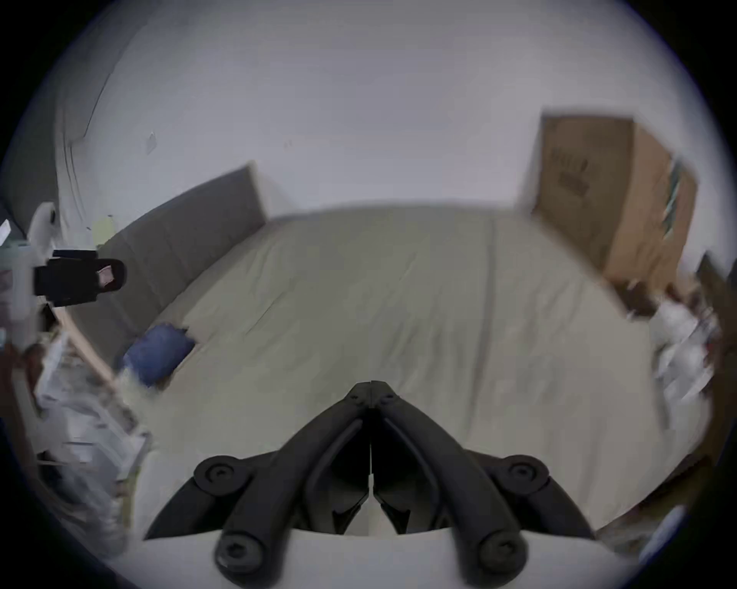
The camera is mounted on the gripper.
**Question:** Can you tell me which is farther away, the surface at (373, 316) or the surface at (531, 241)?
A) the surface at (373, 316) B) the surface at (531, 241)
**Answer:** B)

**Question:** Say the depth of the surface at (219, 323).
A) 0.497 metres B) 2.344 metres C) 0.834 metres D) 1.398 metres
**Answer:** A)

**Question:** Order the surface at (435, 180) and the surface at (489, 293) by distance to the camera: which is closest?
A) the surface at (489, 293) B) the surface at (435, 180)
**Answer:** A)

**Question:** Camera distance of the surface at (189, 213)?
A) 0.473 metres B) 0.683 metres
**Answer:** B)

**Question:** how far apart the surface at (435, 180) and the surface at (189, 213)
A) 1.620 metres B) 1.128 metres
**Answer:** B)

